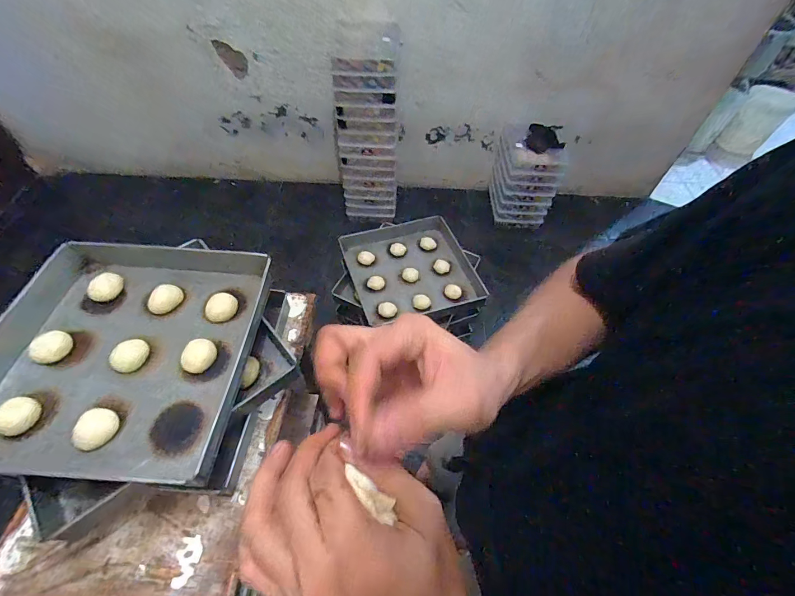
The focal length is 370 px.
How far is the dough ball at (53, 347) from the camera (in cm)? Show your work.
Edge pixels: (28, 347), (73, 347)
Physical size ~ 7.9 cm
Size in the image = 73 - 28 = 45 px
Distance = focal length * physical size / size in the image = 370 * 7.9 / 45 = 65.0 cm
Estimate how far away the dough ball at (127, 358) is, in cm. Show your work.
Edge pixels: (109, 355), (149, 355)
Physical size ~ 7.1 cm
Size in the image = 149 - 109 = 40 px
Distance = focal length * physical size / size in the image = 370 * 7.1 / 40 = 65.7 cm
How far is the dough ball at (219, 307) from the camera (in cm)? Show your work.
Edge pixels: (204, 307), (238, 307)
Physical size ~ 6.6 cm
Size in the image = 238 - 204 = 34 px
Distance = focal length * physical size / size in the image = 370 * 6.6 / 34 = 71.8 cm
